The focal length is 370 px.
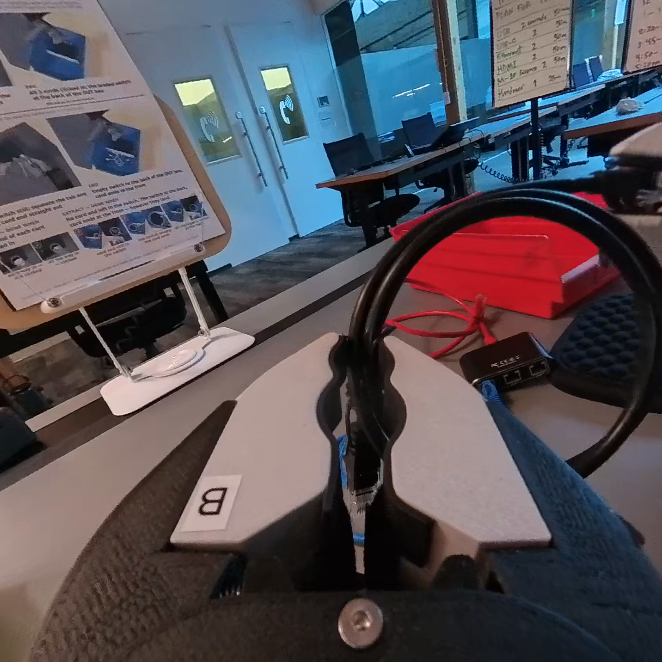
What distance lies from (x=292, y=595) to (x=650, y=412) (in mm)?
329

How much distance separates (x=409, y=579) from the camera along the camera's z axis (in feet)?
0.511

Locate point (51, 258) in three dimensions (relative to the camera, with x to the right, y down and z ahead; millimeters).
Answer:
(-340, -83, 510)

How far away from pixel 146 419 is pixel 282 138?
5.425 meters

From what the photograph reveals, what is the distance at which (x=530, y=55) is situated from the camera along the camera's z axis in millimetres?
1291

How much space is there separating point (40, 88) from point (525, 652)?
69.6cm

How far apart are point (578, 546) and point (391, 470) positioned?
3.4 cm

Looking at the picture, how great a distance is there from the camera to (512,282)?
0.439m

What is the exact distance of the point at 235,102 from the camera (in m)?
4.859

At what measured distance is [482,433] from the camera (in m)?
0.079

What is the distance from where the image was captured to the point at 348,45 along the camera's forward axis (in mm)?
5255

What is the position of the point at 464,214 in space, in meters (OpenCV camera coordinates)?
(0.045, -0.038, 0.124)

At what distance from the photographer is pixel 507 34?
130.8 centimetres

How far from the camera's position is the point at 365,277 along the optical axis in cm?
77.5

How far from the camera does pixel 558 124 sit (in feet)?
12.346

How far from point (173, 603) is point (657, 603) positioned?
2.81 inches

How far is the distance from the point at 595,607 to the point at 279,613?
0.045 meters

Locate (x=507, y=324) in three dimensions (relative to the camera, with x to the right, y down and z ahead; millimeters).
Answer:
(219, -5, 438)
